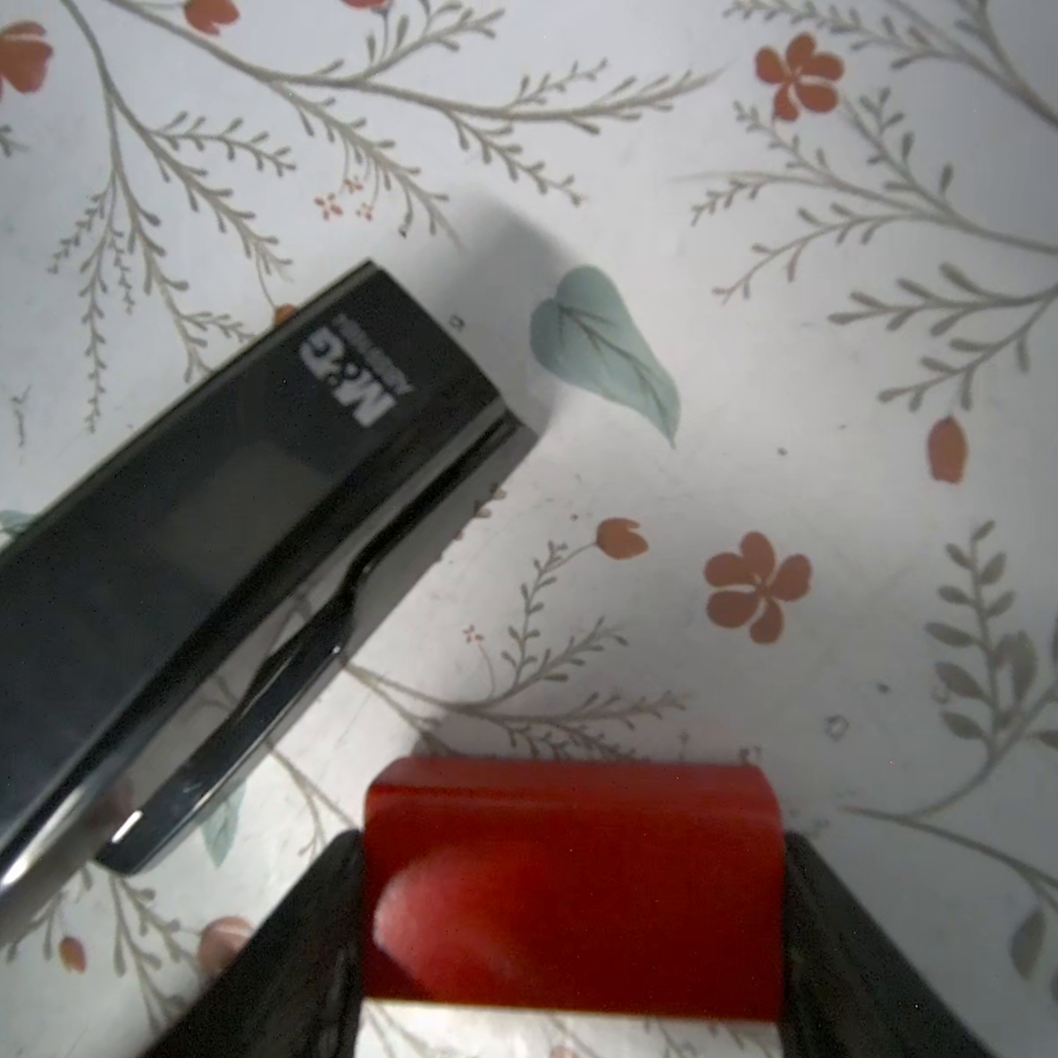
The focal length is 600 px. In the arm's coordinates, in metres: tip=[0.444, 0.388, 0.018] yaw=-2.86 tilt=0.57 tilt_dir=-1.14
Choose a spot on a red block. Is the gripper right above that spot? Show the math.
Red block: pixel (575, 886)
Going straight down, the gripper lands at: (578, 868)
Gap right in the picture ≈ 0.001 m
Gap up in the picture ≈ 0.002 m
Picture right, in the arm's axes = (cos(yaw), sin(yaw)) = (cos(-2.86), sin(-2.86)) = (-0.961, -0.278)
Picture up, in the arm's axes = (-sin(yaw), cos(yaw)) = (0.278, -0.961)
Move = gap right × picture right + gap up × picture up = 0.001 × (-0.961, -0.278) + 0.002 × (0.278, -0.961) = (0.000, -0.002) m
Target = tip + move = (0.444, 0.388) + (0.000, -0.002) = (0.444, 0.386) m
Length of the move = √(0.000² + (-0.002)²) = 0.002 m
Lined up (within 0.02 m)? 0.002 < 0.02, so yes
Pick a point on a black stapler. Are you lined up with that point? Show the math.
Black stapler: pixel (26, 745)
Going straight down, the gripper lands at: (578, 868)
Gap right in the picture ≈ -0.055 m
Gap up in the picture ≈ 0.025 m
Picture right, in the arm's axes = (cos(yaw), sin(yaw)) = (cos(-2.86), sin(-2.86)) = (-0.961, -0.278)
Picture up, in the arm's axes = (-sin(yaw), cos(yaw)) = (0.278, -0.961)
Move = gap right × picture right + gap up × picture up = -0.055 × (-0.961, -0.278) + 0.025 × (0.278, -0.961) = (0.060, -0.009) m
Target = tip + move = (0.444, 0.388) + (0.060, -0.009) = (0.504, 0.379) m
Length of the move = √(0.060² + (-0.009)²) = 0.061 m
Lined up (within 0.02 m)? 0.061 ≥ 0.02, so no
